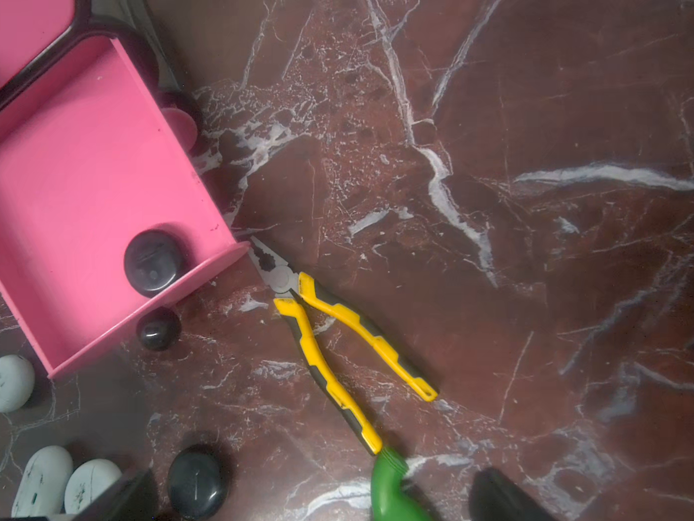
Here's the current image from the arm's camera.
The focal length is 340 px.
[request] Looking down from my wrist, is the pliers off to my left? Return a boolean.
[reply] true
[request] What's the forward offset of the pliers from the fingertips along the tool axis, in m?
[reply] 0.166 metres
